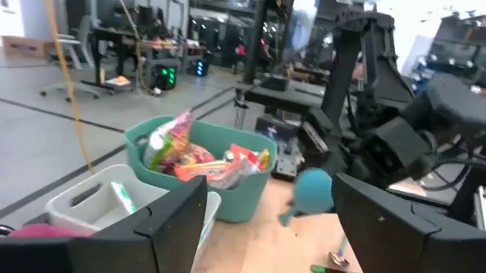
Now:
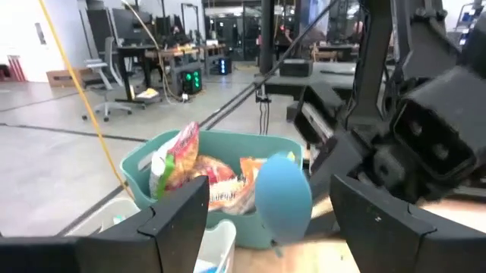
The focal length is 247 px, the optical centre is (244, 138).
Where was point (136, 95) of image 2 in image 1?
[105, 81]
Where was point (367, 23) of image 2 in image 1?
[339, 57]
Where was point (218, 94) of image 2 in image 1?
[191, 94]
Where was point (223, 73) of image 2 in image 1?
[199, 74]
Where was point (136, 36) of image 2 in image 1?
[116, 20]
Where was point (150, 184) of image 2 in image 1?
[145, 157]
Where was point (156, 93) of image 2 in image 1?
[128, 82]
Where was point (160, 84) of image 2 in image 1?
[133, 74]
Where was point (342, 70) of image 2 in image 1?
[313, 91]
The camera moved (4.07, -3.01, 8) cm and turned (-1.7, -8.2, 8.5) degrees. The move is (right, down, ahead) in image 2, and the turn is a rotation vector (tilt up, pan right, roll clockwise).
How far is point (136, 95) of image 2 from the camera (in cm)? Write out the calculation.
Match in image 1: (105, 81)
Lens distortion: small
Corrected for the turn = (105, 81) rotated by (1.7, 8.2, -8.5) degrees = (141, 95)
Parallax in x = 141 - 136 = 5 px, too small to triangulate
Depth ≈ 401.9 cm
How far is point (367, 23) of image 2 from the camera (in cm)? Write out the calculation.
Match in image 1: (339, 57)
Lens distortion: small
Corrected for the turn = (339, 57) rotated by (1.7, 8.2, -8.5) degrees = (368, 26)
Parallax in y = 26 - 23 = 3 px, too small to triangulate
Depth ≈ 40.5 cm
